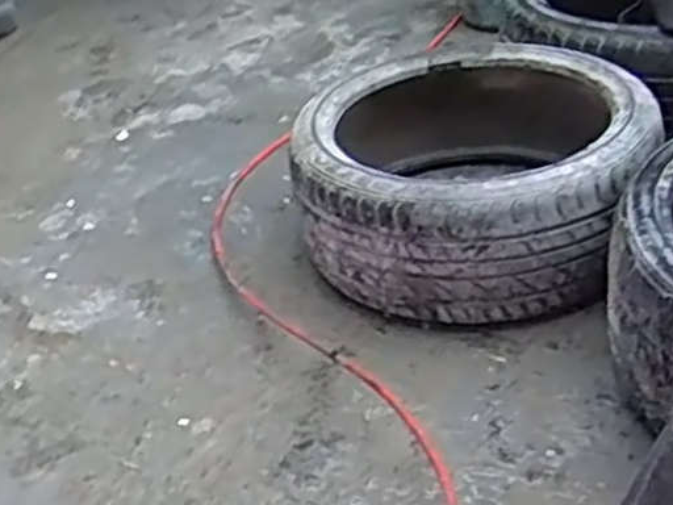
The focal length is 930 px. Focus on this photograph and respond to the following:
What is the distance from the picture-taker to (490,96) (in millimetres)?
1769

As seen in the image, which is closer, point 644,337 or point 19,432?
point 644,337

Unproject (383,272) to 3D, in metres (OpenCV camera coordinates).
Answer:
(0.069, 0.030, 1.377)

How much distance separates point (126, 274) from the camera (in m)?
1.666

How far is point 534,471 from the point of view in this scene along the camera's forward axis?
3.764ft

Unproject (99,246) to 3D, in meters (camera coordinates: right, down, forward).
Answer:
(-0.443, -0.011, 1.753)

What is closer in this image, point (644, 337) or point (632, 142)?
point (644, 337)

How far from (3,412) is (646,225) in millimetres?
946

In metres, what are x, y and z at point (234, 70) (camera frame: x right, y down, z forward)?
(-0.265, -0.475, 2.433)

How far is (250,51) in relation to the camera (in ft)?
8.293

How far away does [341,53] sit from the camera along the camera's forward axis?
8.245ft

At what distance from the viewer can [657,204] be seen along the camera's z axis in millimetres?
1155

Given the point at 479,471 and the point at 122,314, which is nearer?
the point at 479,471

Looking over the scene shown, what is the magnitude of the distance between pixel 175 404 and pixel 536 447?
1.698 ft

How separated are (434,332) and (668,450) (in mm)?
1173

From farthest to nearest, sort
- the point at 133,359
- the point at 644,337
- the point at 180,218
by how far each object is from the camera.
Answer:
the point at 180,218, the point at 133,359, the point at 644,337

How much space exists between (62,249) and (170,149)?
1.404ft

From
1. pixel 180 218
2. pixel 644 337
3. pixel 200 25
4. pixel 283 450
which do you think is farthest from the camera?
pixel 200 25

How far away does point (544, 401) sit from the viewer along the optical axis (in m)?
1.242

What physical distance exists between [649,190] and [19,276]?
111.7cm

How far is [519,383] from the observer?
1.283 meters

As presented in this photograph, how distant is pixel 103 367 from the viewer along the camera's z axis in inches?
56.90

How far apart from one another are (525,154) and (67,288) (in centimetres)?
89.9
